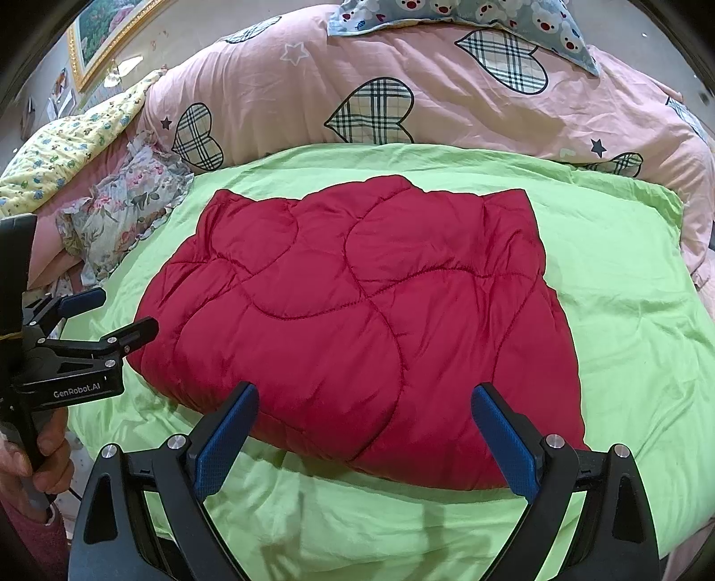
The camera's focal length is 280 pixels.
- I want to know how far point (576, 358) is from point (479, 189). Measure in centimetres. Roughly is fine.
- About 38 centimetres, straight-line.
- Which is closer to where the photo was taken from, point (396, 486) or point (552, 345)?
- Point (552, 345) is nearer.
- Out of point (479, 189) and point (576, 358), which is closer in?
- Point (576, 358), it seems.
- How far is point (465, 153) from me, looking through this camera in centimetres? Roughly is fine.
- The depth is 47 centimetres.
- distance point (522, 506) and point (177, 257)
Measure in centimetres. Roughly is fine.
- Just about 46 centimetres.
